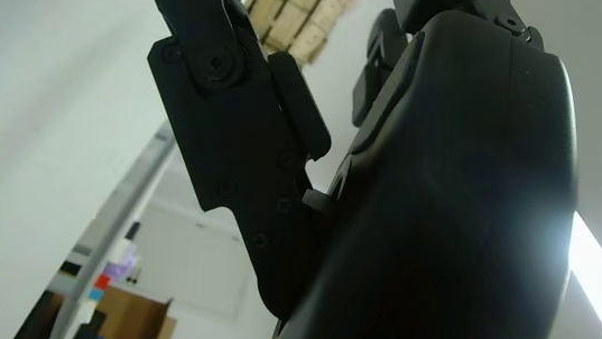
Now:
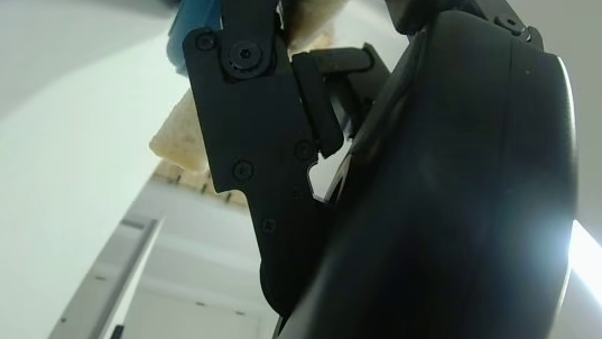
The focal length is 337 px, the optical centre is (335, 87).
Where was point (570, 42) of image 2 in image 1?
[594, 26]
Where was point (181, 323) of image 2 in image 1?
[182, 242]
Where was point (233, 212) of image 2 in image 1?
hidden
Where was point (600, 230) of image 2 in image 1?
[587, 208]
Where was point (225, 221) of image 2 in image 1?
hidden
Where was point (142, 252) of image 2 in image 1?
[162, 163]
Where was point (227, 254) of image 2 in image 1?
hidden
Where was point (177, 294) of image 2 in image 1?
[181, 216]
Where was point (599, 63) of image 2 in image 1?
out of view
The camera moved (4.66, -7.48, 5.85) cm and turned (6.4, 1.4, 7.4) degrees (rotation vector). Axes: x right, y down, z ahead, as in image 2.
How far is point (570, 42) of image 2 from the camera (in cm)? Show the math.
Same point in image 1: (594, 26)
Lens distortion: small
With the camera's turn undone = (594, 26) rotated by (-6.4, -1.4, -7.4) degrees = (569, 34)
Disparity in y = 34 - 42 = -8 px, too small to triangulate
Depth ≈ 257.2 cm
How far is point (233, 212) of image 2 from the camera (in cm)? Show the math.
Same point in image 1: hidden, so can't triangulate
Depth ≈ 354.8 cm
